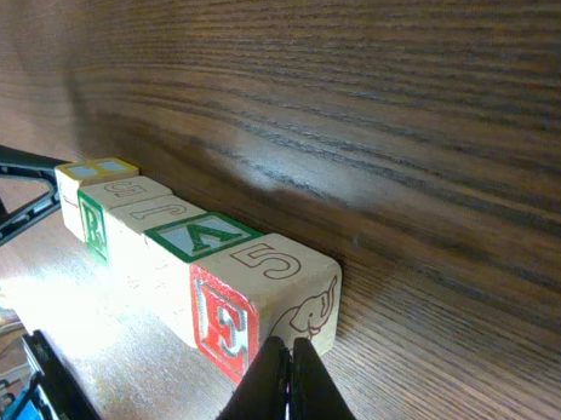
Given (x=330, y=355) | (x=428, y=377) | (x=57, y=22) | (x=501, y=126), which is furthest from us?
(x=57, y=22)

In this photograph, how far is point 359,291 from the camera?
0.358 feet

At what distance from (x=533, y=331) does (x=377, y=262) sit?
0.037 meters

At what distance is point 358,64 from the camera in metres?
0.092

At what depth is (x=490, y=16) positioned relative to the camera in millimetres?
70

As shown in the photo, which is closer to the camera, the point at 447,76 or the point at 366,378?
the point at 447,76

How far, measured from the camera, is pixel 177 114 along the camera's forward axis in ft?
0.507

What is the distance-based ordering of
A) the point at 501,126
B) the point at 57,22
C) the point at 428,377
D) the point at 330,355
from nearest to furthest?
the point at 501,126 → the point at 428,377 → the point at 330,355 → the point at 57,22

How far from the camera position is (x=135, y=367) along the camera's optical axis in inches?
10.85

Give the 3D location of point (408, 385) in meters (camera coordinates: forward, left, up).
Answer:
(0.104, -0.035, -0.047)

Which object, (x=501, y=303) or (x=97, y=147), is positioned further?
(x=97, y=147)

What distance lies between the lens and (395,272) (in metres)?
0.099

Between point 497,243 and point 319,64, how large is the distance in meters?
0.060

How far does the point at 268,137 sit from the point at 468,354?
79 mm

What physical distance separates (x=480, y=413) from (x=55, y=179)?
0.202m

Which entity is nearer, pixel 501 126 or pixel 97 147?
pixel 501 126

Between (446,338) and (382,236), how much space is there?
28 millimetres

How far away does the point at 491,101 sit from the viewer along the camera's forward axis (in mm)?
74

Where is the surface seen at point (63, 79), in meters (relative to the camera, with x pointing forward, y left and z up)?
(0.237, 0.130, 0.079)

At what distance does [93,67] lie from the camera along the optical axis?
0.201 metres

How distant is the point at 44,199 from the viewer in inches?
7.90

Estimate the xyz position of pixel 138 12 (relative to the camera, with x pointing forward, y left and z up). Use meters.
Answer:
(0.157, 0.057, 0.079)

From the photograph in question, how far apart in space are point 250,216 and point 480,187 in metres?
0.077
